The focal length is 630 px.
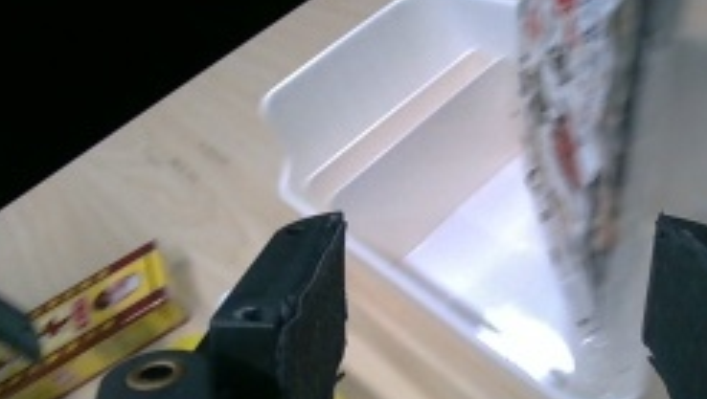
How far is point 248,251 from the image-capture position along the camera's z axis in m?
0.40

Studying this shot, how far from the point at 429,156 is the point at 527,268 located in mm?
78

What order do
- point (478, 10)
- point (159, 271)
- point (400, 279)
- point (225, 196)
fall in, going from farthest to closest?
1. point (225, 196)
2. point (159, 271)
3. point (478, 10)
4. point (400, 279)

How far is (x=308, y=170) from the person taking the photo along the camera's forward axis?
0.35 m

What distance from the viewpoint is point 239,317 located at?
69mm

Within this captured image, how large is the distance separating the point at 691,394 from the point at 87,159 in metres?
0.58

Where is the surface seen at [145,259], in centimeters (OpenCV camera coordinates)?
(-12.3, 3.7, 39.4)

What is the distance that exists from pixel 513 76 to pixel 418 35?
61 millimetres

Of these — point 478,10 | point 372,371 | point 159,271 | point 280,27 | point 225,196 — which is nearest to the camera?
point 372,371

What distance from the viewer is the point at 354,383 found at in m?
0.29

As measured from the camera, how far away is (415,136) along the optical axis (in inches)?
12.49

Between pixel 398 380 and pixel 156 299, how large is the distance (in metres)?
0.15

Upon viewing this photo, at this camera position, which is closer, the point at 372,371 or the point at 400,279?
the point at 400,279

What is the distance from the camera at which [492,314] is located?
29.2 cm

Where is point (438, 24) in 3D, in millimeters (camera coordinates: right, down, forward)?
(49, -101, 359)

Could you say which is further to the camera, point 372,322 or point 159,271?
point 159,271

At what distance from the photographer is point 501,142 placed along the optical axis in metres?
0.35

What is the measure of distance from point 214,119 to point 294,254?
47.9cm

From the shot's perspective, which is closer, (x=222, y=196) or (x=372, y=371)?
(x=372, y=371)

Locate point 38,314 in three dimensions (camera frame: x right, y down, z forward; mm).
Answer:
(-185, 69, 396)

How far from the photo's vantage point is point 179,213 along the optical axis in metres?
0.46

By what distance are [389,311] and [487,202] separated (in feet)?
0.27

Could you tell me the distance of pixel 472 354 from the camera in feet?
0.91
